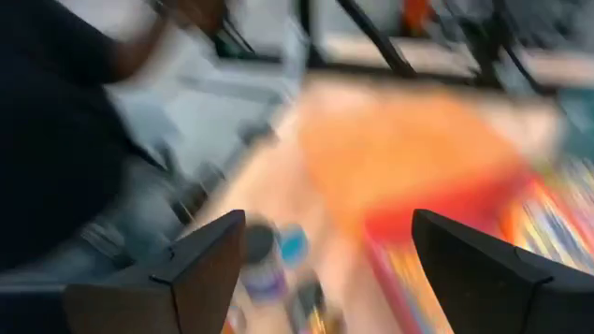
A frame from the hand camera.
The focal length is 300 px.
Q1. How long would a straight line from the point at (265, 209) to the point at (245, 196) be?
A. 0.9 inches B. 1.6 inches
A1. B

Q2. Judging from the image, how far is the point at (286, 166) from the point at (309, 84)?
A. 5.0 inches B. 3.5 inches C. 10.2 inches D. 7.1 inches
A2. C

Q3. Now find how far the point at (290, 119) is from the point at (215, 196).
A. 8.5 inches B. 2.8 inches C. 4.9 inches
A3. A

